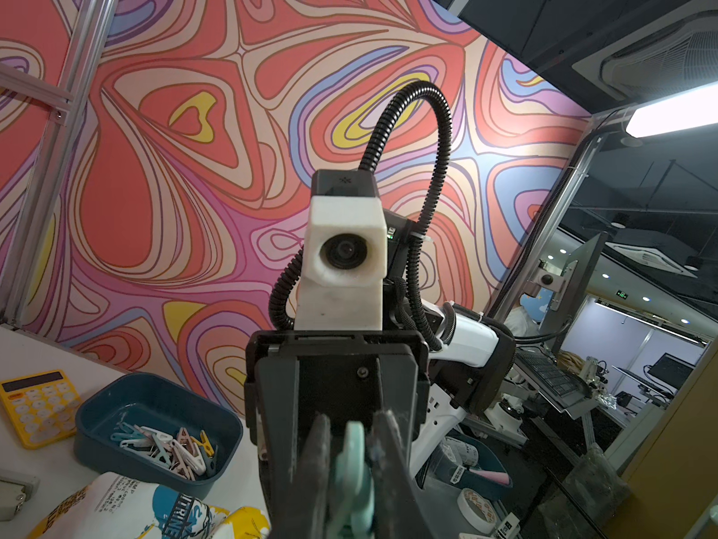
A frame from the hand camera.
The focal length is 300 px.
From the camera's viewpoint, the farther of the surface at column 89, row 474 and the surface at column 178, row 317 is the surface at column 178, row 317.
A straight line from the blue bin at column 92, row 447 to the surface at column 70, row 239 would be 432 mm long.
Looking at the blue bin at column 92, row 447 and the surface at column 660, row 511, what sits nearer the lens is the blue bin at column 92, row 447.
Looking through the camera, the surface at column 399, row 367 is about 153 mm away.
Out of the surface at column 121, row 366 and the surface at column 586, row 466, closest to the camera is the surface at column 121, row 366.
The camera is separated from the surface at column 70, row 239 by 626 mm.
